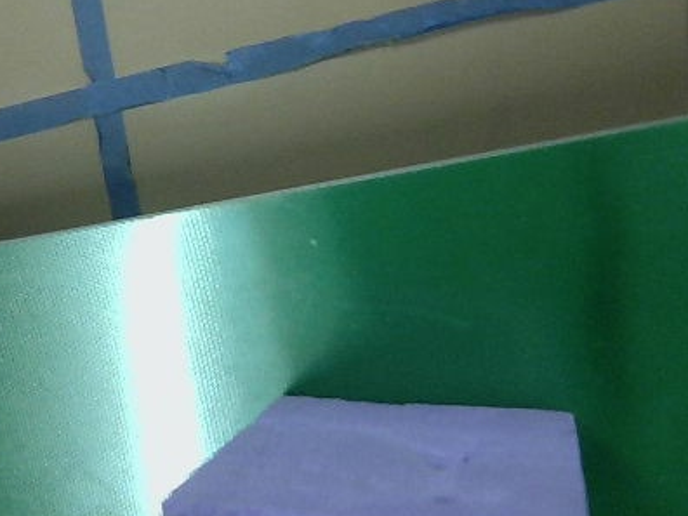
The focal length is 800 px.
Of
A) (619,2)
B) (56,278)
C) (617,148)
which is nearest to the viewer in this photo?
(617,148)

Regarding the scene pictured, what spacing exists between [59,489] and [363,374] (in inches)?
3.11

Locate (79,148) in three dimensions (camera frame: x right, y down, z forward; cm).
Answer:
(-8.4, -3.5, 25.4)

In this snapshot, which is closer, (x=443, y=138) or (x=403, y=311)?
(x=403, y=311)

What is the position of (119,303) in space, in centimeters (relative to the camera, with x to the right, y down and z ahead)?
(-5.0, 1.0, 17.8)

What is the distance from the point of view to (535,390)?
0.546 feet

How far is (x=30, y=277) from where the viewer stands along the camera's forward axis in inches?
7.12

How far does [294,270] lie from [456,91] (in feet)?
0.296

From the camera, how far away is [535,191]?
0.161 metres

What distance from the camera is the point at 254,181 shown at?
24.5cm

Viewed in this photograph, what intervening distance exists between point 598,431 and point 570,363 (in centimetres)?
1.5

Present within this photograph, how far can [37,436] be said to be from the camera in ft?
0.610

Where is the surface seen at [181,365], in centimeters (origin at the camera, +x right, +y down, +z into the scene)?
(-3.6, 2.4, 17.8)

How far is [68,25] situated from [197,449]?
146 mm

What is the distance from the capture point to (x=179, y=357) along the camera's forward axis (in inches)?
6.98

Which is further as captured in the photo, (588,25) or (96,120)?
(96,120)

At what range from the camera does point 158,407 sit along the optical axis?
18.0cm

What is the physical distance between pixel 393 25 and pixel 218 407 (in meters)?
0.122

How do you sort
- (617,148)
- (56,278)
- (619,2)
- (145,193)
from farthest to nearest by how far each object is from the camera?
(145,193)
(619,2)
(56,278)
(617,148)

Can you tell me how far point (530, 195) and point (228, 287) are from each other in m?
0.066

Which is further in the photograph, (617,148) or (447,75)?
(447,75)

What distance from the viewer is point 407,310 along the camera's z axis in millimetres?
168

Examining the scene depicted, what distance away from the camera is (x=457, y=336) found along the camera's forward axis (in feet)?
0.549
